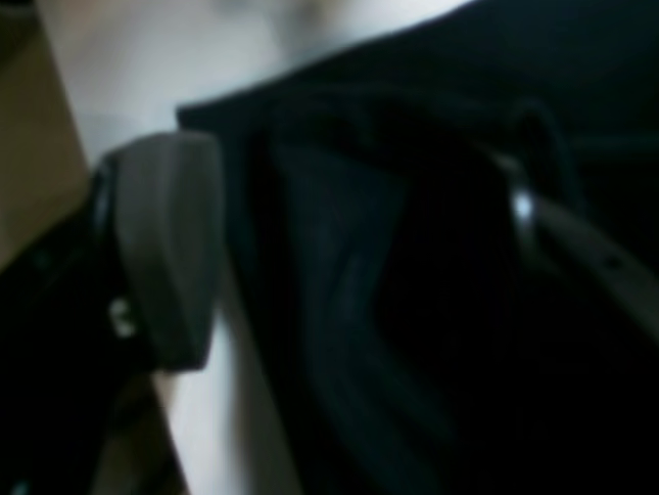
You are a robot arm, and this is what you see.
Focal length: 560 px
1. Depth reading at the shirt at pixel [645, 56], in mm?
approx. 133 millimetres
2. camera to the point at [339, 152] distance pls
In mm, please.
approx. 124 millimetres
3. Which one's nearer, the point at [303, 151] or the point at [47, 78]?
the point at [303, 151]
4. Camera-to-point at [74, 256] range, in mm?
approx. 80 millimetres
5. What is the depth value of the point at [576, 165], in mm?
approx. 118 millimetres
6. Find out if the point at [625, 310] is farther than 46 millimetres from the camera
yep
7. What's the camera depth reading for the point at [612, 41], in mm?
approx. 133 millimetres
